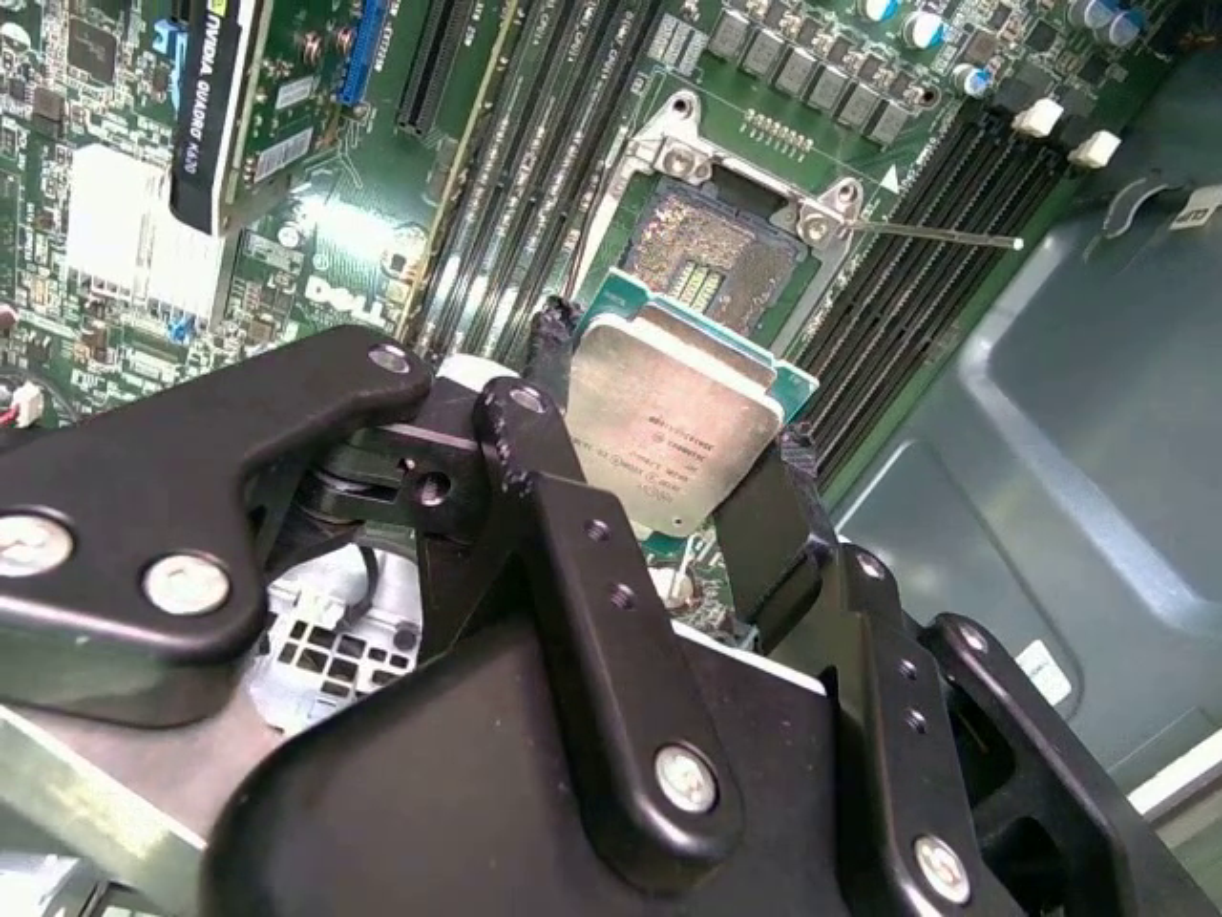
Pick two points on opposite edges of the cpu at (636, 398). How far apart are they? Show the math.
Physical size ≈ 4.1 cm
Edge pixels: (572, 361), (751, 466)
Size in the image = √((751 − 572)² + (466 − 361)²) = 208 px
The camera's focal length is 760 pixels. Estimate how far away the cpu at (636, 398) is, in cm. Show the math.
Distance from the camera = focal length × physical size ÷ size in the image = 760 × 4.1 ÷ 208 = 15.0 cm
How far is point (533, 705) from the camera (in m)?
0.07
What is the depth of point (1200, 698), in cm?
14.5
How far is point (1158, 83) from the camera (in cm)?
21.2
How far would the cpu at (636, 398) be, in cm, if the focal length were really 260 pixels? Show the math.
Distance from the camera = focal length × physical size ÷ size in the image = 260 × 4.1 ÷ 208 = 5.1 cm
